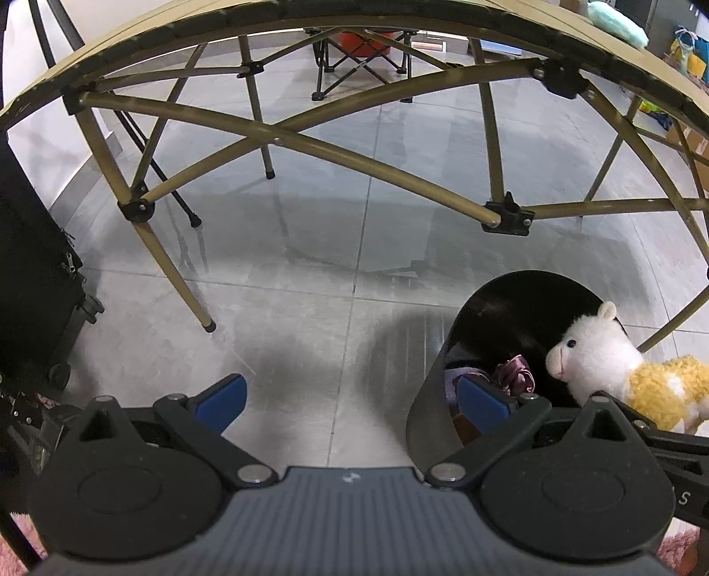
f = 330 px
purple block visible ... NO.
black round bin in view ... YES.
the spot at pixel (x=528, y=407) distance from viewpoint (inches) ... 3.4
